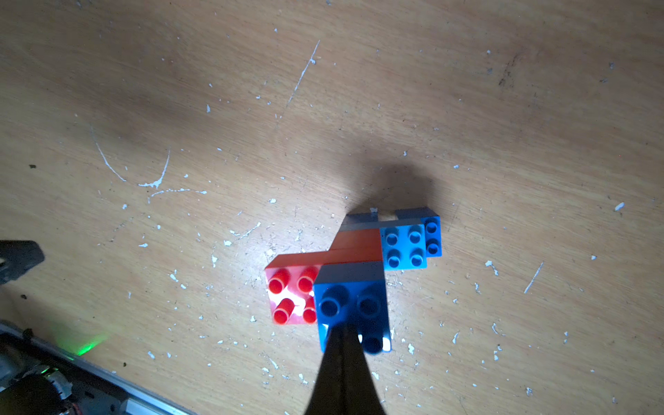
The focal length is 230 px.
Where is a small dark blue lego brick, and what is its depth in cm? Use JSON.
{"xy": [349, 286], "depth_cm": 9.1}
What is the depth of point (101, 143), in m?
0.26
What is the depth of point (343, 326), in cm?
9.2
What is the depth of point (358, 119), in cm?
21.4
